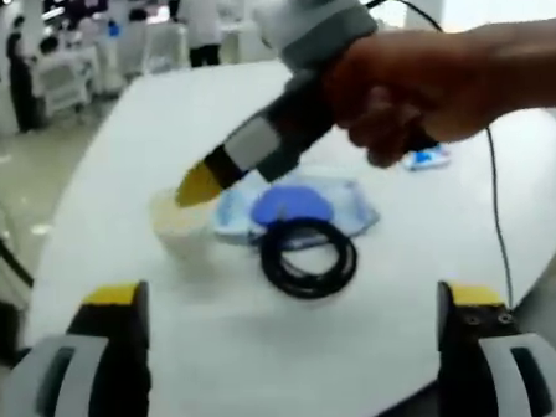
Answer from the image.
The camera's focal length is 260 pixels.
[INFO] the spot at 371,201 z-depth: 375 millimetres
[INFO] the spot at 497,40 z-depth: 77 millimetres
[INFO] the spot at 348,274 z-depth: 273 millimetres
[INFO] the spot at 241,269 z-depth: 289 millimetres
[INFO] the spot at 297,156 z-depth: 163 millimetres
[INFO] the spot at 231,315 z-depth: 247 millimetres
